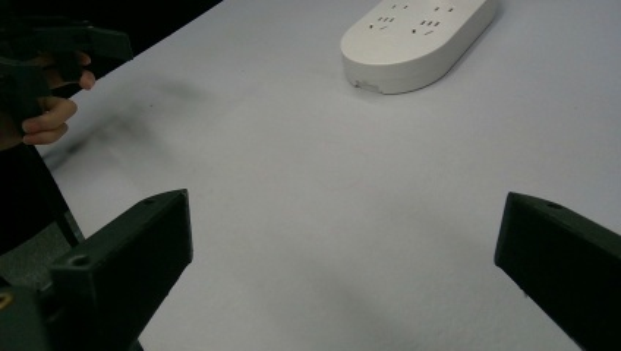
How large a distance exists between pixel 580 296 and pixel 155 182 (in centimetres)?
29.6

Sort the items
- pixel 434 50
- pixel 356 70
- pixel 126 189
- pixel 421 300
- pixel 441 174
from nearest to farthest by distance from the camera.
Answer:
pixel 421 300, pixel 441 174, pixel 434 50, pixel 356 70, pixel 126 189

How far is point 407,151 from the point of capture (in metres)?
0.224

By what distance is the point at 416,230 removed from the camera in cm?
18.4

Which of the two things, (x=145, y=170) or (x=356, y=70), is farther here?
(x=145, y=170)

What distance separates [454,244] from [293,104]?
19.2 centimetres

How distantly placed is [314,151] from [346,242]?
0.283 feet

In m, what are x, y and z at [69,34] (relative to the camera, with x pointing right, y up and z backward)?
(-0.225, 0.132, -0.295)

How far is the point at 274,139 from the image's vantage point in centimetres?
27.6

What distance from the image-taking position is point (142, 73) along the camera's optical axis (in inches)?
18.41

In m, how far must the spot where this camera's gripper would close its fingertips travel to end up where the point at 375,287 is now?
0.083

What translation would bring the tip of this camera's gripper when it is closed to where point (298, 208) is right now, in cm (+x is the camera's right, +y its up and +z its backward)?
(-1.7, -1.6, -10.8)

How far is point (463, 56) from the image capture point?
0.274m

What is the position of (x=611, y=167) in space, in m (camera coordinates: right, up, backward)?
(0.165, 0.004, -0.173)

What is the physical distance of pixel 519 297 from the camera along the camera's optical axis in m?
0.147

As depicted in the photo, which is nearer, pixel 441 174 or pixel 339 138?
pixel 441 174

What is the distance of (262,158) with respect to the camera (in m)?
0.265

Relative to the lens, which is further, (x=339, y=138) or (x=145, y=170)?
(x=145, y=170)

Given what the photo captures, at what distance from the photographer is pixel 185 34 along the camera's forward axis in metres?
0.527

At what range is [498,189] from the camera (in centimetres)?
18.5

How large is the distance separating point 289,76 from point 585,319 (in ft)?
1.026

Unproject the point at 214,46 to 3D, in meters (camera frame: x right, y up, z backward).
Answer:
(-0.137, 0.185, -0.455)

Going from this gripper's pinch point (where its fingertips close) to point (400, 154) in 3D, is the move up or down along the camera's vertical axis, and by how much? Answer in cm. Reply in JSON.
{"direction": "up", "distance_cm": 2.1}

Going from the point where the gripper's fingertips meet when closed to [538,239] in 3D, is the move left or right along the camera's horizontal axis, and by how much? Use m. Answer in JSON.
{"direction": "right", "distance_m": 0.047}

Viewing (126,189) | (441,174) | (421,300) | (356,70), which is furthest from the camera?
(126,189)

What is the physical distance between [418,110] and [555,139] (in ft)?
0.296

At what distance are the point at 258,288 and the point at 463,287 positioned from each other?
11.3cm
